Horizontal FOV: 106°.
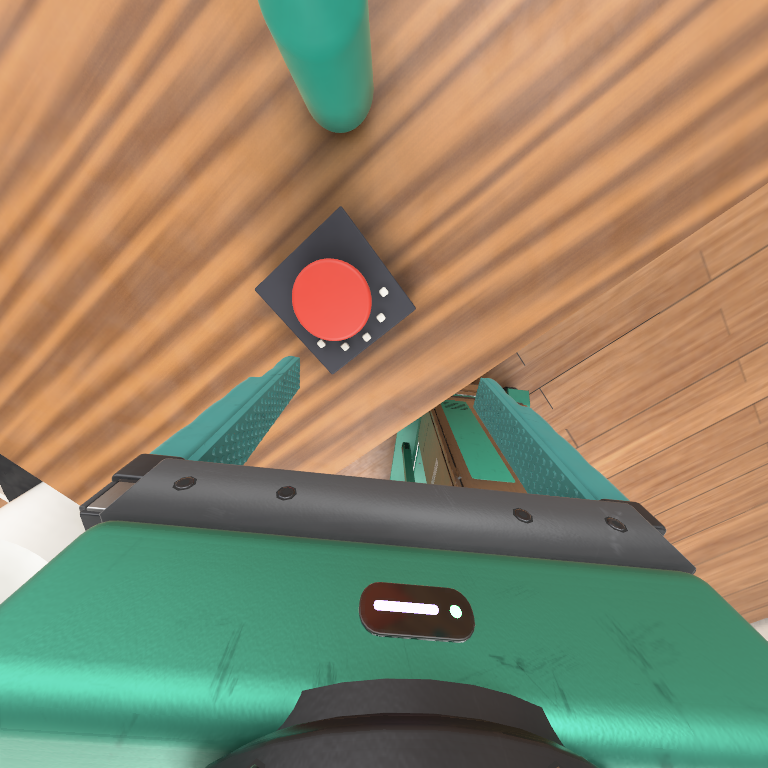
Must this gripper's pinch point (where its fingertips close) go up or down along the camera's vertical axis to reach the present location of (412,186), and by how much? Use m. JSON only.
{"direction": "up", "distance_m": 0.204}

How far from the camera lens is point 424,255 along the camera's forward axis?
1.054 feet

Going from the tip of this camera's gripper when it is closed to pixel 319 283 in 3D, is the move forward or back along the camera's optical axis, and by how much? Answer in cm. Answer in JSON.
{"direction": "forward", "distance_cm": 5.6}

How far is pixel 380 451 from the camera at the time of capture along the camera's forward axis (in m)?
1.469

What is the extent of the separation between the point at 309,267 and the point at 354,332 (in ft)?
0.232

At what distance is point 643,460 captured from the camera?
1.481m

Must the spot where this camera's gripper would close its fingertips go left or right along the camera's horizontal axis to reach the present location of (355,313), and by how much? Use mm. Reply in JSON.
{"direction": "left", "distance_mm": 31}

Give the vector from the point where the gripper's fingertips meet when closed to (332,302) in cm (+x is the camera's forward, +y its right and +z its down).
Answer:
(6.2, -5.2, -7.6)

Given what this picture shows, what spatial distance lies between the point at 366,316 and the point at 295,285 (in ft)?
0.233

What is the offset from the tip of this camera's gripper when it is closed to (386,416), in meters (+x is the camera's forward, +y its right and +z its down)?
(0.190, 0.000, 0.046)

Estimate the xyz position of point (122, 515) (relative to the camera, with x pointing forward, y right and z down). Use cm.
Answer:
(5.8, -5.3, 2.7)

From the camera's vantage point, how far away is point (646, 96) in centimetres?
26.9

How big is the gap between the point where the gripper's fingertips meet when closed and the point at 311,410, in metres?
0.217

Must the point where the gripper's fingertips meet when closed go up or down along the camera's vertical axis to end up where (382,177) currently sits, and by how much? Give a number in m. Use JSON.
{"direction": "up", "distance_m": 0.211}

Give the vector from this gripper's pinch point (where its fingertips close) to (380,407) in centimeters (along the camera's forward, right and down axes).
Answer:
(18.5, -0.9, 3.3)

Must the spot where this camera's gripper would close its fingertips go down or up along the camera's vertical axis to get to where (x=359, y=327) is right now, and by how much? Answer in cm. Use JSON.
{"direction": "up", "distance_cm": 5.4}

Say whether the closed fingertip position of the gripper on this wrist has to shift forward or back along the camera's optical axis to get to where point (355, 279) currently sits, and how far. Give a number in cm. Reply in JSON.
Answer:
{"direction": "forward", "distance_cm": 5.4}

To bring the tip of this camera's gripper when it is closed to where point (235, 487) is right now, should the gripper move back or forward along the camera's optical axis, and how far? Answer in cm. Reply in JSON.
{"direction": "back", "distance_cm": 13.9}

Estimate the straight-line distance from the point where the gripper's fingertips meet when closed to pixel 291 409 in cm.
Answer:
23.1

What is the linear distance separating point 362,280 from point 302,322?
0.232 feet
